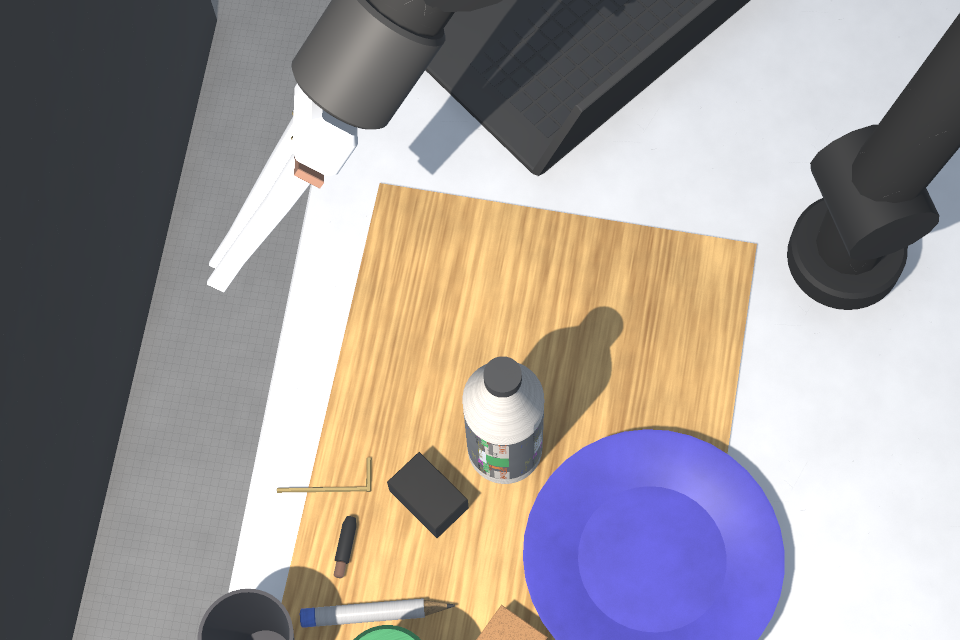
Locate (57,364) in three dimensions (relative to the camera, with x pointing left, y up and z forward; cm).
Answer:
(50.2, -5.3, 194.9)

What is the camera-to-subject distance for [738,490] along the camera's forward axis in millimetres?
1434

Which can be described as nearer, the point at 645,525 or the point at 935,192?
the point at 645,525

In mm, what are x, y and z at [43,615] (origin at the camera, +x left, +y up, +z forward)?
(536, -363, 2016)

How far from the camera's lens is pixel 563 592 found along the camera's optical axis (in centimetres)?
140.9

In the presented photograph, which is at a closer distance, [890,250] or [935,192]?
[890,250]

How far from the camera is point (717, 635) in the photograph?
4.566ft

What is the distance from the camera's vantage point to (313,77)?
40.25 inches

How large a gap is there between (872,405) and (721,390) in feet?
0.446

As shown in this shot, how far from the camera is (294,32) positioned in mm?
2471

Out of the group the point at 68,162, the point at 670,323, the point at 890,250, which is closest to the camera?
the point at 890,250

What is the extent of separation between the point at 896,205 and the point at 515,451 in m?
0.374

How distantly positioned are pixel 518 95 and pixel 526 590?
0.480m

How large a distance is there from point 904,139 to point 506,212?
0.412 metres

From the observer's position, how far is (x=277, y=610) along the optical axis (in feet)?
4.378

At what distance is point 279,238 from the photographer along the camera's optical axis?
234.8cm

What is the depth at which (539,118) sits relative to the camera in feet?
5.171
